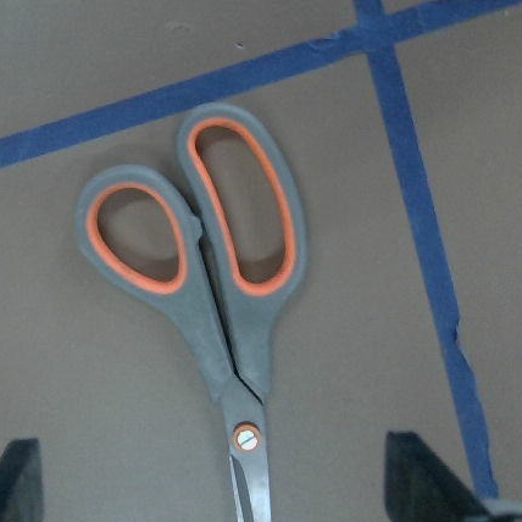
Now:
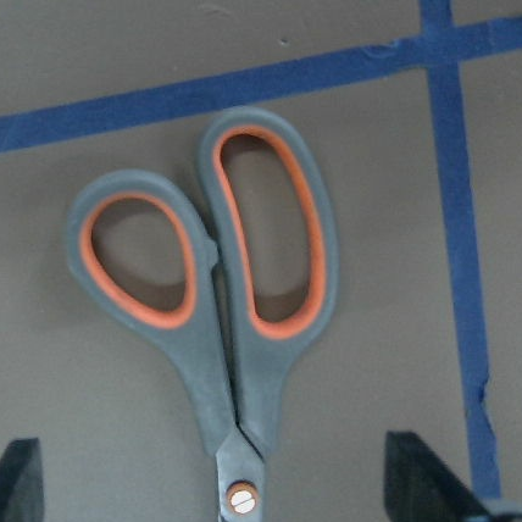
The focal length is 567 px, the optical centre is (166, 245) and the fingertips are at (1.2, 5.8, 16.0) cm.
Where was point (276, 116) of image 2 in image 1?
[238, 108]
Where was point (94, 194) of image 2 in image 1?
[94, 188]
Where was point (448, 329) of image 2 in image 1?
[415, 278]
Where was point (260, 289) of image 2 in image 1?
[244, 256]
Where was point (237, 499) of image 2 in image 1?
[242, 438]
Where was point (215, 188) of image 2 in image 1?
[193, 173]
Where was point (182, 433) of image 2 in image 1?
[190, 385]
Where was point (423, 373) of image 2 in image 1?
[398, 319]
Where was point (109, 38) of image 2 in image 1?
[96, 60]
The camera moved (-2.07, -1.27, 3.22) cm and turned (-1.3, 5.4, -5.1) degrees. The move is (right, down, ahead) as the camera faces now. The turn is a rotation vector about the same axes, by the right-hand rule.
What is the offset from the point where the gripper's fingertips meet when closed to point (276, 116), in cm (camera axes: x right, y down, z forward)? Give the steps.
Match in image 1: (238, 108)
Lens distortion: small
With the camera's turn undone = (238, 108) rotated by (1.3, -5.4, 5.1) degrees = (197, 100)
Shift in x = 197 − 276 = -79 px
Pixels from centre = 197 − 166 = 31 px
Depth = (focal length × move right − pixels from centre × move ahead) / shift = (567 × (-2.07) − 31 × 3.22) / (-79) = (-1173.69 − 99.82) / (-79) = -1273.51 / (-79) = 16.1 cm
Right of the camera = (x − centre x) × depth / focal length = (276 − 166) × 16.1 / 567 = 3.1 cm
Down from the camera = (y − centre y) × depth / focal length = (116 − 245) × 16.1 / 567 = -3.7 cm
Offset = (right, down, depth) − fingertips = (3.1, -3.7, 16.1) − (1.2, 5.8, 16.0) = (1.9, -9.5, 0.1) cm
If I closed now, would that point be between the fingertips? no
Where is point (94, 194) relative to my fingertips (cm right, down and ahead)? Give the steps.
Match in image 1: (94, 188)
Lens distortion: small
With the camera's turn undone = (94, 188) rotated by (1.3, -5.4, 5.1) degrees = (45, 165)
Shift in x = 45 − 94 = -49 px
Pixels from centre = 45 − 166 = -121 px
Depth = (focal length × move right − pixels from centre × move ahead) / shift = (567 × (-2.07) − (-121) × 3.22) / (-49) = (-1173.69 − (-389.62)) / (-49) = -784.07 / (-49) = 16.0 cm
Right of the camera = (x − centre x) × depth / focal length = (94 − 166) × 16.0 / 567 = -2.0 cm
Down from the camera = (y − centre y) × depth / focal length = (194 − 245) × 16.0 / 567 = -1.4 cm
Offset = (right, down, depth) − fingertips = (-2.0, -1.4, 16.0) − (1.2, 5.8, 16.0) = (-3.2, -7.2, 0.0) cm
If I closed now, would that point be between the fingertips? no
